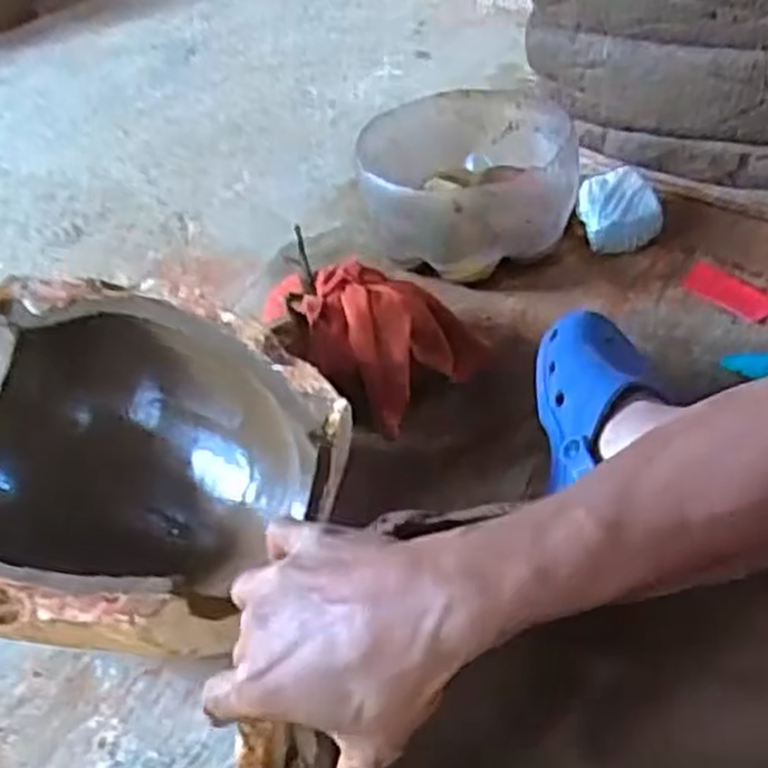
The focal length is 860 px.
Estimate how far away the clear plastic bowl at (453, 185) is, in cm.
99.2
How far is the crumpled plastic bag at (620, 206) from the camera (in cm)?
97.5
